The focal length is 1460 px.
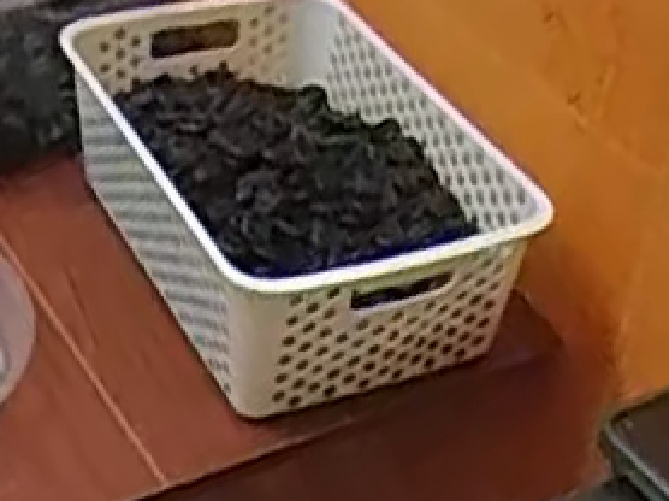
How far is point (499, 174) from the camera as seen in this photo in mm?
901

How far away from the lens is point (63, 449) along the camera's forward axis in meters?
0.792

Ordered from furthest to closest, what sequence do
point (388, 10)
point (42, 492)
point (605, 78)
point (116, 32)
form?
point (388, 10) > point (116, 32) > point (605, 78) > point (42, 492)

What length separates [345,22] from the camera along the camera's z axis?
104.1 centimetres

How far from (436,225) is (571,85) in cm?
11.8

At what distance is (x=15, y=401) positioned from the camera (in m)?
0.817

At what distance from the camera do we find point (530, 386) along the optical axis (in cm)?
95.4

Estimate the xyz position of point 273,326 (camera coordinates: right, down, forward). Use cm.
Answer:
(-3.3, 4.1, 79.1)

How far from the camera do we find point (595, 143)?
0.879 meters

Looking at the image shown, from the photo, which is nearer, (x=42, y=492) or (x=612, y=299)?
(x=42, y=492)

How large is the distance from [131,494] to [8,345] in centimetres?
14.5

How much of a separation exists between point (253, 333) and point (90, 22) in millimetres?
295

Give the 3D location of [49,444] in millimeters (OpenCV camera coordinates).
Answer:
(-156, 106, 795)

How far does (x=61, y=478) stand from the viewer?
779 mm

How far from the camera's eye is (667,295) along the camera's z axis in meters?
0.872

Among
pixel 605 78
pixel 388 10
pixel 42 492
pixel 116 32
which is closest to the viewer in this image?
pixel 42 492

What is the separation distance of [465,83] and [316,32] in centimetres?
13.8

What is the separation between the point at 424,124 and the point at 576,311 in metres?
0.164

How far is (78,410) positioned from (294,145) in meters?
0.217

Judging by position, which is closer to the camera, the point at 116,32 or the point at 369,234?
the point at 369,234

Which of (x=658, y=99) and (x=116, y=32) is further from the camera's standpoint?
(x=116, y=32)

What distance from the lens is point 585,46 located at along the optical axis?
2.804 ft

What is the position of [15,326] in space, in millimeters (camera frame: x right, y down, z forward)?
(-193, 46, 881)
